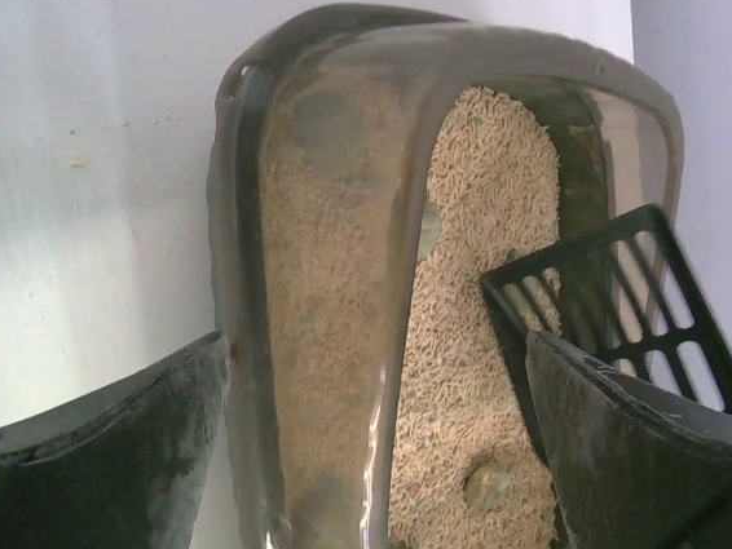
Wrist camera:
| estimated depth of the surface at [467, 487] | 0.32 meters. |
| camera depth of the surface at [159, 23] | 0.19 meters. |
| range to the surface at [401, 91] | 0.13 meters. |
